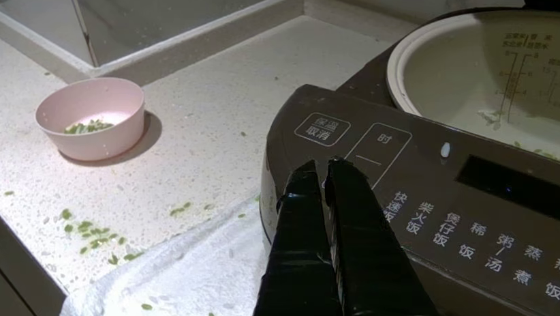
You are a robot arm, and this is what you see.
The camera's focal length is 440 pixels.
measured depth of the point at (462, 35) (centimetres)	35.8
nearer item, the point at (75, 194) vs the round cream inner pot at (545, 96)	round cream inner pot at (545, 96)
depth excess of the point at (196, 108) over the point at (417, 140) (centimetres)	39.7
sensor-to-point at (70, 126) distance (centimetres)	55.1
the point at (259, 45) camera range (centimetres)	73.3
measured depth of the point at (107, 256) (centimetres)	39.8
